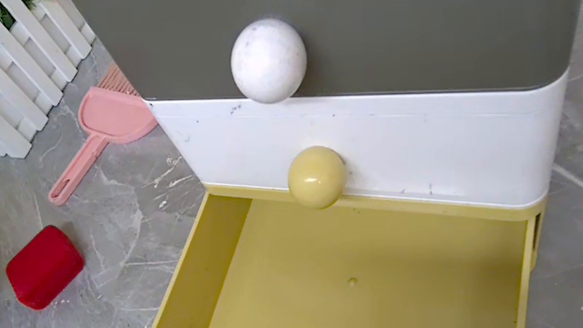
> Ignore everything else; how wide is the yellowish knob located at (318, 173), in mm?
Around 27 millimeters.
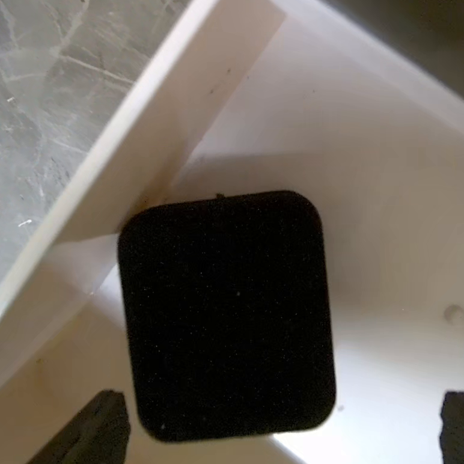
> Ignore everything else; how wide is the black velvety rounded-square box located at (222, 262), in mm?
Around 53 millimeters.
